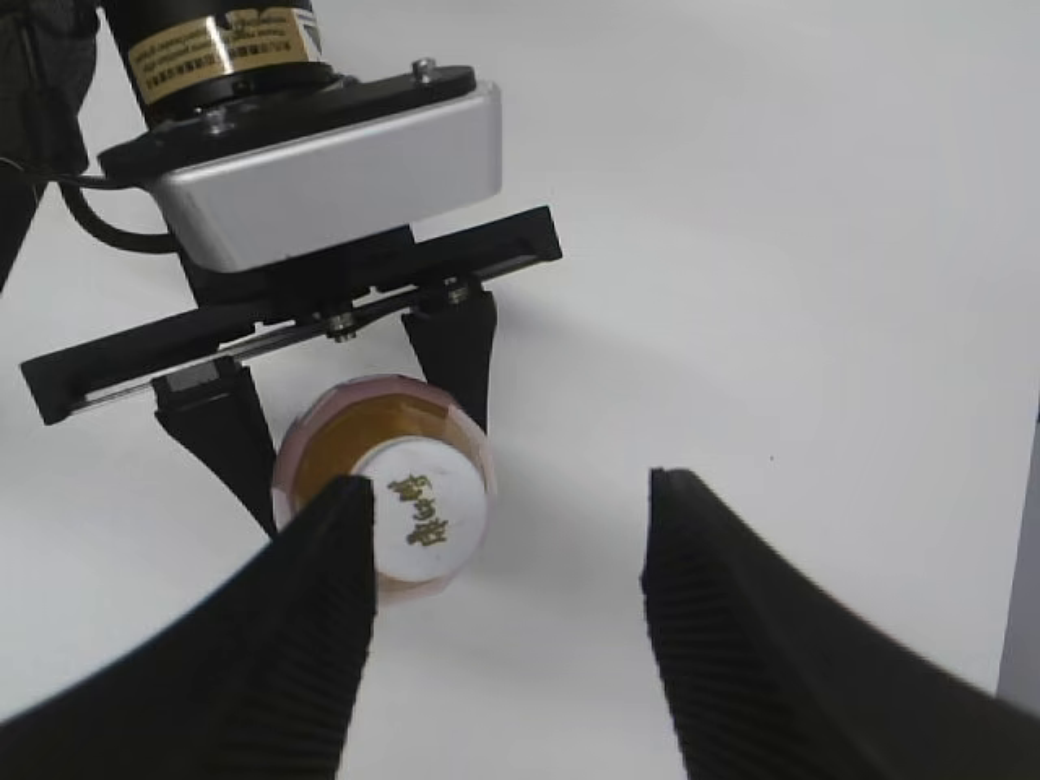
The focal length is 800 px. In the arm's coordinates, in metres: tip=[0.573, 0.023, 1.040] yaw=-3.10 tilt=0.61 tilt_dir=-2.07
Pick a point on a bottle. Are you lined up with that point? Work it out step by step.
Bottle: pixel (325, 447)
Spot straight below the gripper: (441, 505)
Offset right in the image ≈ -0.017 m
Offset up in the image ≈ 0.011 m
Image right, in the arm's axes = (cos(yaw), sin(yaw)) = (cos(-3.10), sin(-3.10)) = (-0.999, -0.042)
Image up, in the arm's axes = (-sin(yaw), cos(yaw)) = (0.042, -0.999)
Move = offset right × image right + offset up × image up = -0.017 × (-0.999, -0.042) + 0.011 × (0.042, -0.999) = (0.017, -0.010) m
Goal = tip + move = (0.573, 0.023) + (0.017, -0.010) = (0.590, 0.013) m
Distance to move = √(0.017² + (-0.010)²) = 0.01972 m
Lined up (within 0.02 m)? 0.01972 < 0.02, so yes
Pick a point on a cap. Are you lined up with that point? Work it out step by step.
Cap: pixel (421, 517)
Spot straight below the gripper: (441, 505)
Offset right in the image ≈ -0.004 m
Offset up in the image ≈ -0.003 m
Image right, in the arm's axes = (cos(yaw), sin(yaw)) = (cos(-3.10), sin(-3.10)) = (-0.999, -0.042)
Image up, in the arm's axes = (-sin(yaw), cos(yaw)) = (0.042, -0.999)
Move = offset right × image right + offset up × image up = -0.004 × (-0.999, -0.042) + (-0.003) × (0.042, -0.999) = (0.004, 0.003) m
Goal = tip + move = (0.573, 0.023) + (0.004, 0.003) = (0.577, 0.026) m
Distance to move = √(0.004² + 0.003²) = 0.005 m
Lined up (within 0.02 m)? 0.005 < 0.02, so yes
